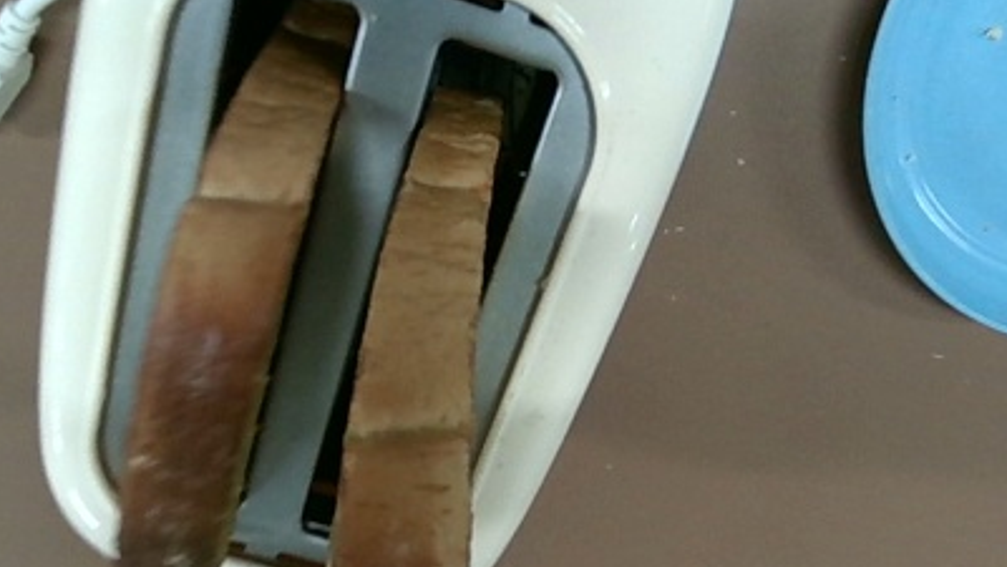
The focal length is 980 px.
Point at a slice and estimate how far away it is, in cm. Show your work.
Pixel: (232, 253)
Edge pixels: (159, 286), (281, 317)
Size in the image = √((281 − 159)² + (317 − 286)²) = 126 px
Physical size ≈ 2.0 cm
Depth = focal length × physical size / size in the image = 980 × 2.0 / 126 = 15.6 cm
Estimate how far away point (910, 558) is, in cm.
44.0
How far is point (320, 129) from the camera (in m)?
0.187
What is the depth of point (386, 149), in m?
0.204
